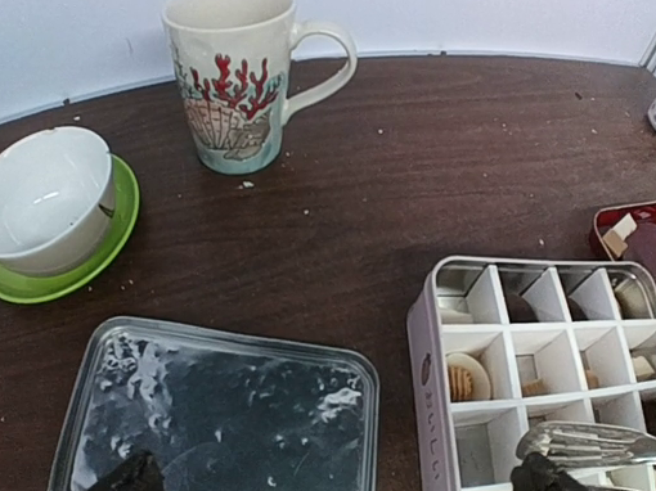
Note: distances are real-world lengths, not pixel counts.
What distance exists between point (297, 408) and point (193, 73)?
8.88 inches

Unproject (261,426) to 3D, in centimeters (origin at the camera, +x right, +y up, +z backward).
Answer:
(-4.0, -10.7, -23.9)

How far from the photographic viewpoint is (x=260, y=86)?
0.282 m

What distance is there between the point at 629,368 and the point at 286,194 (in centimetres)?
28.2

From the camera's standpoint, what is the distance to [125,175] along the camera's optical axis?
320 millimetres

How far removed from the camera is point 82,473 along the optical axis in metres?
0.208

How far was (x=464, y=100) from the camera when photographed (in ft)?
1.463

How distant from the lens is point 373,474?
22.7cm

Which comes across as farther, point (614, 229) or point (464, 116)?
point (464, 116)

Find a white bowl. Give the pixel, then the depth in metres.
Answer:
[37,201], 0.286 metres

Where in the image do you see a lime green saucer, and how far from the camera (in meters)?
[118,229], 0.289 meters

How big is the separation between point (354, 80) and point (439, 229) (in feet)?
0.687

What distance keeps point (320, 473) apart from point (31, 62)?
486 mm

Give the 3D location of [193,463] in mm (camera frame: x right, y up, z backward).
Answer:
(-79, -127, -223)

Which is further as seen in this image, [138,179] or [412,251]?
[138,179]

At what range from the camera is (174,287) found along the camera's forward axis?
0.946ft

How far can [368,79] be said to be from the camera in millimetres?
451

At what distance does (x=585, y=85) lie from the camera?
1.684 ft

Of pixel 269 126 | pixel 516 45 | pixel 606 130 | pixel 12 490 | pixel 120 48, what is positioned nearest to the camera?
pixel 12 490
